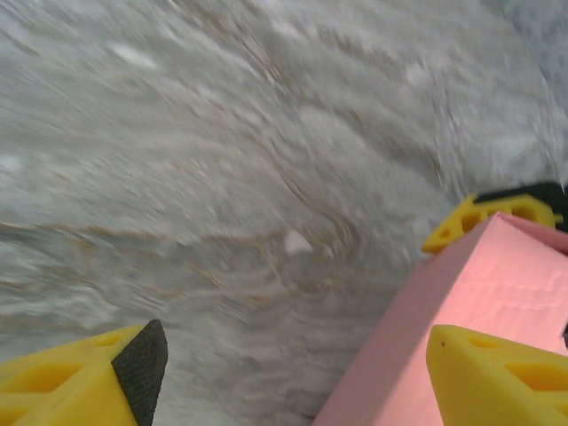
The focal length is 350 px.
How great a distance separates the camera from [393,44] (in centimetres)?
42.1

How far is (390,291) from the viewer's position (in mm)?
275

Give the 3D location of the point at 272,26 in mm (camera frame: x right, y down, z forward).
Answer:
(-16, -181, 334)

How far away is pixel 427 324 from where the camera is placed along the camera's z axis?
135mm

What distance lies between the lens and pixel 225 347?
20.5 centimetres

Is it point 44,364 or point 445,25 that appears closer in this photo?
point 44,364

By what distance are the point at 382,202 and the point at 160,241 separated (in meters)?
0.191

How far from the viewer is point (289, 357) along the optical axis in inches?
8.64

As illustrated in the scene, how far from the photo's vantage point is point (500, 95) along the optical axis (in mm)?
500

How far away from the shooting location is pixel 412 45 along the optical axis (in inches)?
17.36

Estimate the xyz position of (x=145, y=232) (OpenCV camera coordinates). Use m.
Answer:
(-0.086, 0.011, 0.210)

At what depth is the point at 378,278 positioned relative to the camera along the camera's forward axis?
0.900 ft

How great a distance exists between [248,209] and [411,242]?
15.1 centimetres

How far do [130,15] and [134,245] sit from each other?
0.604 feet

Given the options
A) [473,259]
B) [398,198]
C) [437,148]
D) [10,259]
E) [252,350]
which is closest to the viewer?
[473,259]

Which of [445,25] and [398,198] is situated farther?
[445,25]

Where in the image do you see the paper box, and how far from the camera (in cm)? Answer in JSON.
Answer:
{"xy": [498, 284], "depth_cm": 13.6}

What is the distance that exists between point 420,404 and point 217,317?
0.410 feet
